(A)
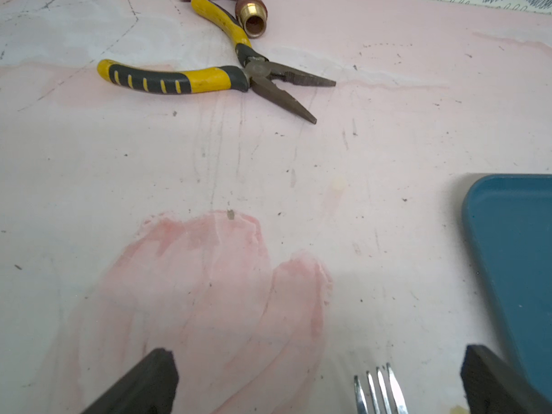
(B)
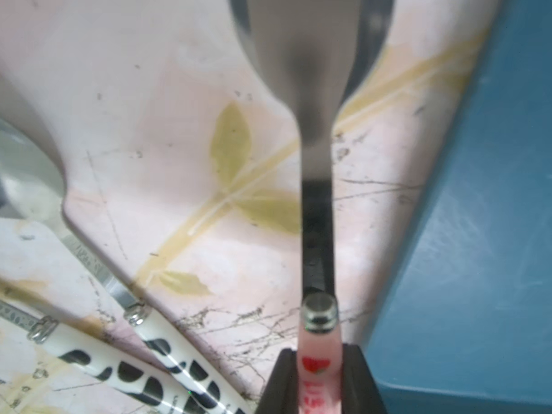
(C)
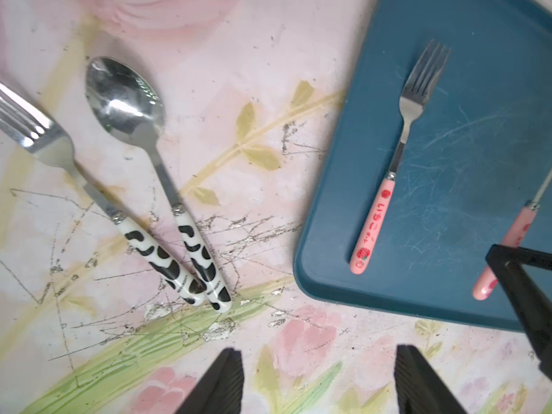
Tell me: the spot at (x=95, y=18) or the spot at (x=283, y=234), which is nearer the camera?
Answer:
The spot at (x=95, y=18)
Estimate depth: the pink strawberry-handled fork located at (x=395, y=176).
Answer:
About 23.5 cm
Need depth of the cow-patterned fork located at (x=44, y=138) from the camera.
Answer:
About 20.7 cm
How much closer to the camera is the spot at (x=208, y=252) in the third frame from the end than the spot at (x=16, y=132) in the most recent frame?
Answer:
3.6 cm
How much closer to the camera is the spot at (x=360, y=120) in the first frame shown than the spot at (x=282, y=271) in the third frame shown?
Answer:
4.2 cm
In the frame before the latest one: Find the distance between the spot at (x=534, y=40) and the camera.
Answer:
About 7.2 cm
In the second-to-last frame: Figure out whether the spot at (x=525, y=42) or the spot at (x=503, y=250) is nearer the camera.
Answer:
The spot at (x=525, y=42)
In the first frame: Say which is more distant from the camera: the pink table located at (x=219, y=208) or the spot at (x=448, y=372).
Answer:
The pink table located at (x=219, y=208)
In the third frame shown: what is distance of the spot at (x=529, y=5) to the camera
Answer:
About 20.8 cm
